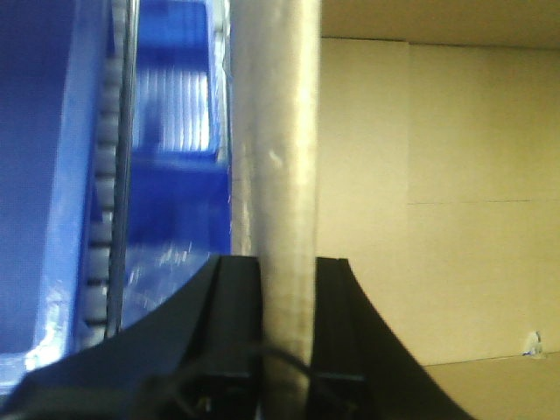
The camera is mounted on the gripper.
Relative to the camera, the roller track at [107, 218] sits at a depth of 44 cm.
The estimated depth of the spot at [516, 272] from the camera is 37 cm.
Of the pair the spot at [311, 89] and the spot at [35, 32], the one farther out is the spot at [35, 32].
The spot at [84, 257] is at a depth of 26 cm.
